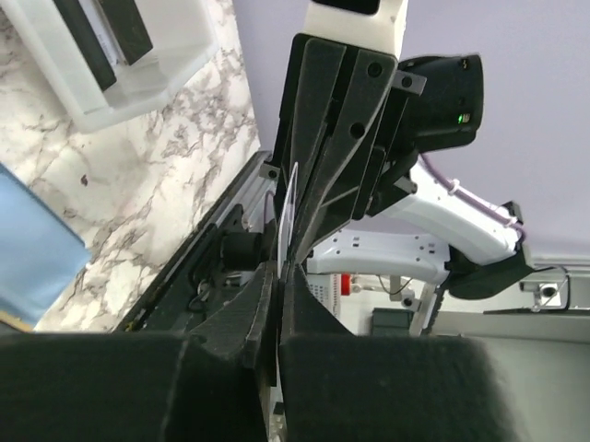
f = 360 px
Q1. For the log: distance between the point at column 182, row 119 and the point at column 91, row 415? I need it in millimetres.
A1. About 490 mm

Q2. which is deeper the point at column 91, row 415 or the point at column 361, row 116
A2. The point at column 361, row 116

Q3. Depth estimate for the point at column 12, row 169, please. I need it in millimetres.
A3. About 257 mm

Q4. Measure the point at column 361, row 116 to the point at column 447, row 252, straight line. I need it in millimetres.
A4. About 355 mm

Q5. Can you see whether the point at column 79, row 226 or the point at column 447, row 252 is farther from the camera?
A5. The point at column 447, row 252

